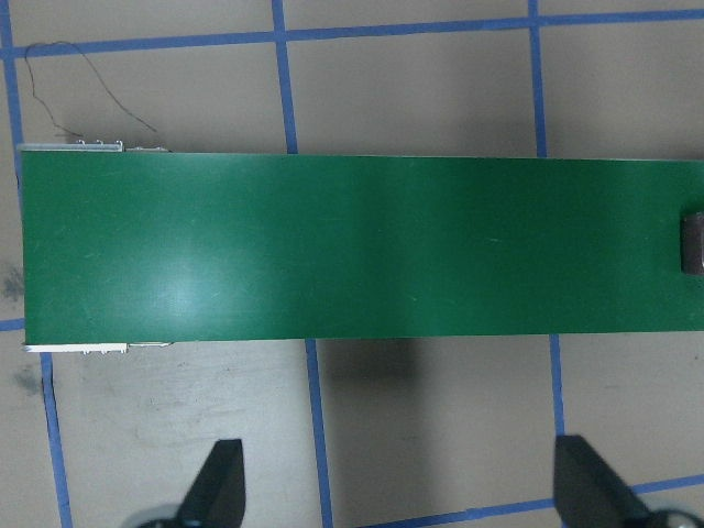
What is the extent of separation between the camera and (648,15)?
1.672ft

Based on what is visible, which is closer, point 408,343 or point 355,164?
point 355,164

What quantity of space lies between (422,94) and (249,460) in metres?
0.392

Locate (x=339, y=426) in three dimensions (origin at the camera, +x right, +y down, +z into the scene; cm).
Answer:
(-1.7, 16.0, 49.8)

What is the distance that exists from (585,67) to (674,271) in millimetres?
217

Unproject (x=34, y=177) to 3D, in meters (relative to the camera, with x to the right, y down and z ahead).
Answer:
(-0.252, -0.067, 0.396)

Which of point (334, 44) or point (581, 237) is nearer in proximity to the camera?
point (581, 237)

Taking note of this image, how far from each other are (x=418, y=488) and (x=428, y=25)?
0.455 metres

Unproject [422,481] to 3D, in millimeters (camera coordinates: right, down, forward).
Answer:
(66, 218, 508)

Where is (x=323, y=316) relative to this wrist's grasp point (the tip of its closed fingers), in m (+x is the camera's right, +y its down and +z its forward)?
(-0.039, -0.014, 0.261)

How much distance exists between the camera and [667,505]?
0.534 m

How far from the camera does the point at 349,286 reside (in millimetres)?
423

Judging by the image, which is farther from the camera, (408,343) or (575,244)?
(408,343)

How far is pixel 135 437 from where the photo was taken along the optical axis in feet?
1.574

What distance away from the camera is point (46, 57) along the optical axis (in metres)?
0.459

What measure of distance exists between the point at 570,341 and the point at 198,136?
16.39 inches

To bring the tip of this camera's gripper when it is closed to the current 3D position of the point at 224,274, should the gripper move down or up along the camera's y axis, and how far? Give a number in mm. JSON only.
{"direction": "up", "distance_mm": 49}

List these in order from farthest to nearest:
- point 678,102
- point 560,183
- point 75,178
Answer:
point 678,102, point 560,183, point 75,178

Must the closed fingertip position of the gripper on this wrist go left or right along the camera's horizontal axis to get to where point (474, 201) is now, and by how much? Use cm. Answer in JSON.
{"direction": "right", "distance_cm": 8.8}

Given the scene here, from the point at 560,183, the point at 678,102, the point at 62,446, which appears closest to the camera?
the point at 560,183

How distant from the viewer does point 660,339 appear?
52.6 centimetres

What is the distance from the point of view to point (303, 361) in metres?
0.492

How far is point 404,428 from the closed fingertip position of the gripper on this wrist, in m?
0.361

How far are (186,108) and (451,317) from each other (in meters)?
0.307

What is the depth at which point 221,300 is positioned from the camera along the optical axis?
1.355 ft

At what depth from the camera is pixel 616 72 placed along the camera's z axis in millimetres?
509

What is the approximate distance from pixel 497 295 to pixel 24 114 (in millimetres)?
452
